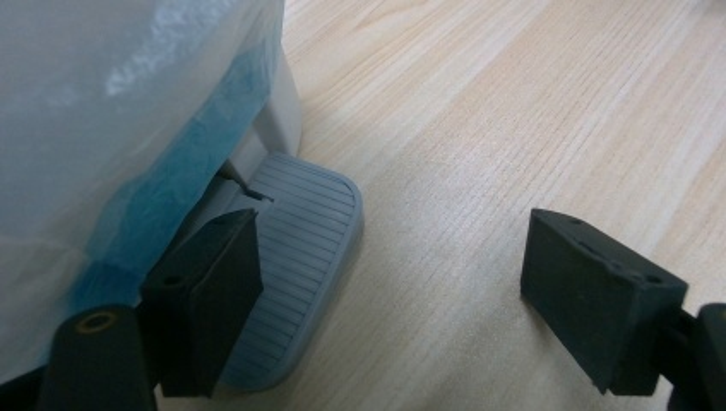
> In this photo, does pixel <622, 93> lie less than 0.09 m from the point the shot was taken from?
No
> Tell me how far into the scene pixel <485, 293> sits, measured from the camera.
10.6 cm
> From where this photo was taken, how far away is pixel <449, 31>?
17.4 cm
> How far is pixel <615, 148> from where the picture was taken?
12.6 cm
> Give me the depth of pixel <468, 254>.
11.4 cm
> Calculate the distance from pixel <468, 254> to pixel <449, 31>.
11.4 cm
